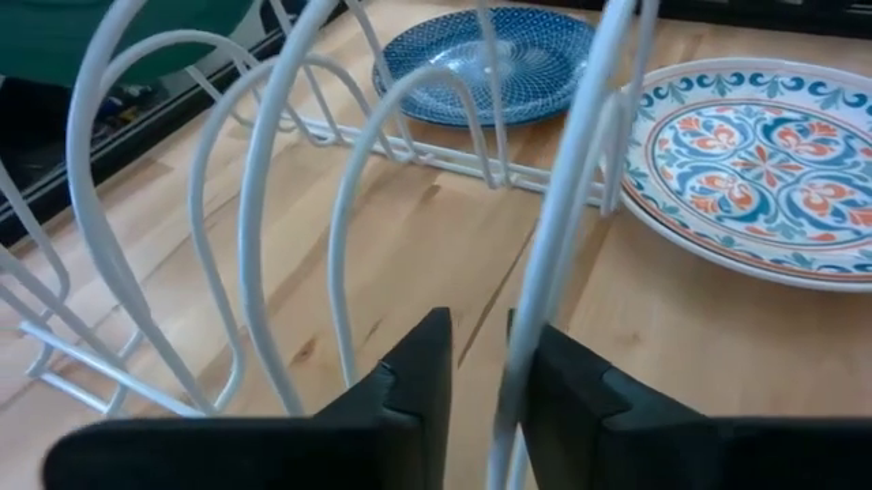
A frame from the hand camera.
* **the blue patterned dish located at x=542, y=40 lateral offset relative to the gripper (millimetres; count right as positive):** 92
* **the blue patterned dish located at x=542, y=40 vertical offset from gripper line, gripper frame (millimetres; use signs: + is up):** 103
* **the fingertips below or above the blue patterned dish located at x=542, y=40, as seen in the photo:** below
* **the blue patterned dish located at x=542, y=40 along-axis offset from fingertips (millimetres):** 392
